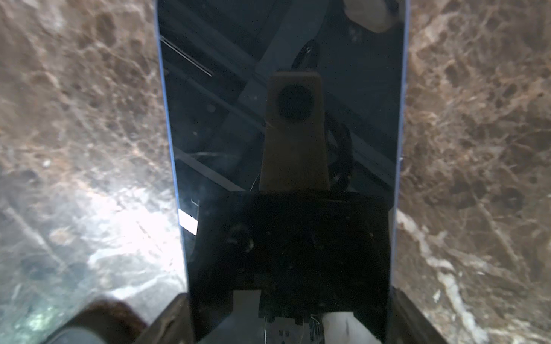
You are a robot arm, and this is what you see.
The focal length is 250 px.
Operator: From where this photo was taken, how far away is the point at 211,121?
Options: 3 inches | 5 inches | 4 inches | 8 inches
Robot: 4 inches
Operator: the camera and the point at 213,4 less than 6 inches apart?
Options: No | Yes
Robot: Yes
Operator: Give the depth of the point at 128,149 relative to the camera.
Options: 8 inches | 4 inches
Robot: 4 inches
